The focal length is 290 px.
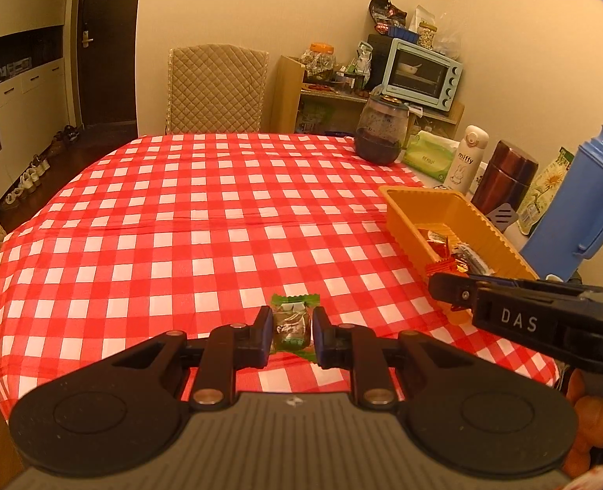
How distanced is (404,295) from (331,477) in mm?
371

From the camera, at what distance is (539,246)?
412 mm

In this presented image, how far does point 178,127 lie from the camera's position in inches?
43.95

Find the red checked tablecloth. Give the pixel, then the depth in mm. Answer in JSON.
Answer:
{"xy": [208, 229], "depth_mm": 410}

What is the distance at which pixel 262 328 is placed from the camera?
10.9 centimetres

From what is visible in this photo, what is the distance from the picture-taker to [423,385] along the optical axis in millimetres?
67

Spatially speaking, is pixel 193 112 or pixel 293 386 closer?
pixel 293 386

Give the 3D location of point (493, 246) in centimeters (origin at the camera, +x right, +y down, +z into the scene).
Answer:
(34.6, 0.4, 44.3)

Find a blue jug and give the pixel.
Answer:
(575, 214)

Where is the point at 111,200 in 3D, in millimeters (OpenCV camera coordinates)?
(-327, -76, 423)

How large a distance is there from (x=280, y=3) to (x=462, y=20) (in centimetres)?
95.4

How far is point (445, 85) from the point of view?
3.940 ft

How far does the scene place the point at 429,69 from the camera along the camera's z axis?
3.795 ft

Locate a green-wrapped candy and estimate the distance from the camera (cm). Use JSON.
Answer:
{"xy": [292, 325], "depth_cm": 13.7}

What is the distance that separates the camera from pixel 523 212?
627mm

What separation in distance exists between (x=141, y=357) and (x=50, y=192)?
2.342m

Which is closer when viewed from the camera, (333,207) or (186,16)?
(333,207)

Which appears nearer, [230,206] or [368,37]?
[230,206]

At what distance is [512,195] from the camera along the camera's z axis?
50.0 cm

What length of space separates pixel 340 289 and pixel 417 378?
11.79 inches
